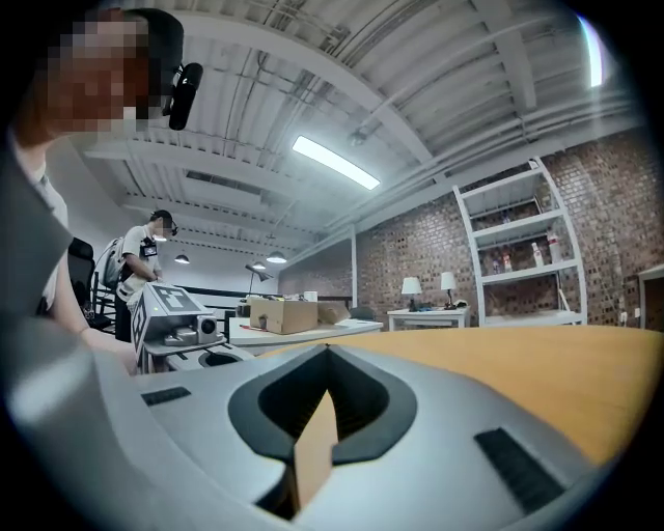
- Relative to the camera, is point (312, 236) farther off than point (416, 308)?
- Yep.
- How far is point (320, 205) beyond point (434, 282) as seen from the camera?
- About 0.86 meters.
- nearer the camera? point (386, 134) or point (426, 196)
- Point (386, 134) is nearer.
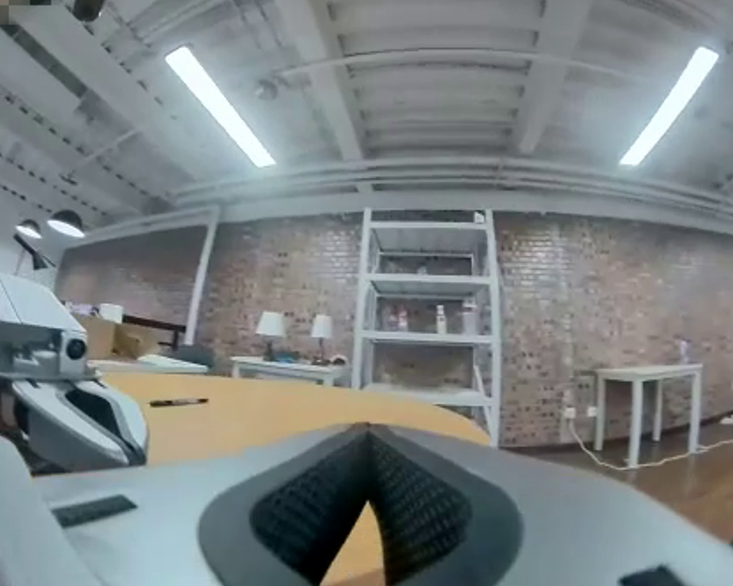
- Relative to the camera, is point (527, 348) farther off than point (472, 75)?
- Yep.
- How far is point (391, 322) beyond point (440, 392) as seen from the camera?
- About 0.40 meters.
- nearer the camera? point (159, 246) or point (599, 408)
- Point (599, 408) is nearer.
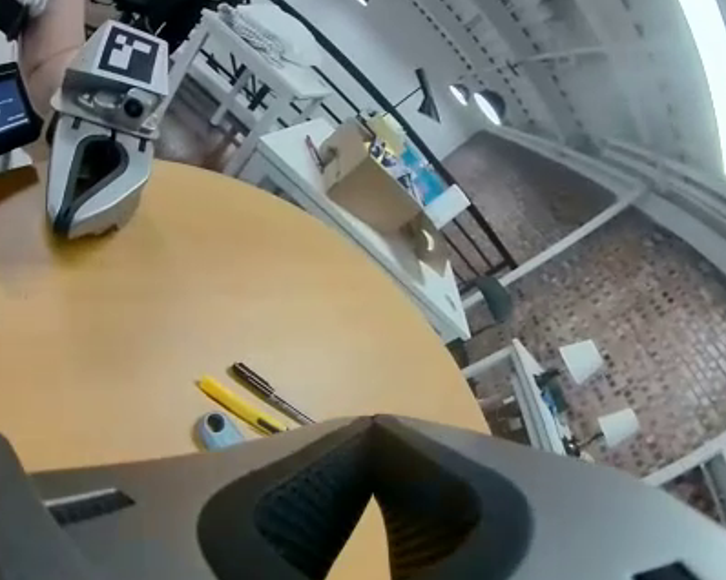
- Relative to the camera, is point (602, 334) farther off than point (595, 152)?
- Nope.
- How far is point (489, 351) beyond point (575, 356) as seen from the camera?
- About 1.24 meters.
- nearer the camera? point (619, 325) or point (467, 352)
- Point (619, 325) is nearer.
